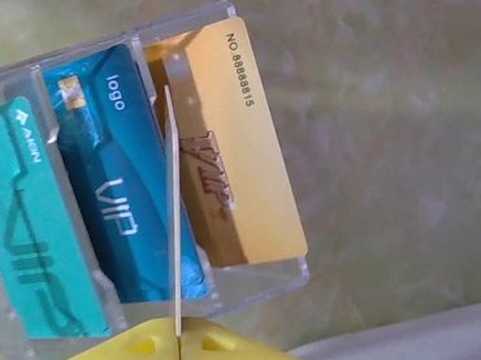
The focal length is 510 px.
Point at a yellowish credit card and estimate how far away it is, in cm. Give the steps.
Pixel: (239, 203)
Edge pixels: (191, 31), (257, 263)
Span in pixels = √((257 − 191)² + (263 − 31)²) = 241 px
Real span ≈ 8.5 cm
Depth = focal length × real span / span in pixels = 510 × 8.5 / 241 = 18.0 cm
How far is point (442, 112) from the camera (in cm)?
27.8
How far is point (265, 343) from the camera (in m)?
0.249
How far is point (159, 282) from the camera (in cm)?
18.1
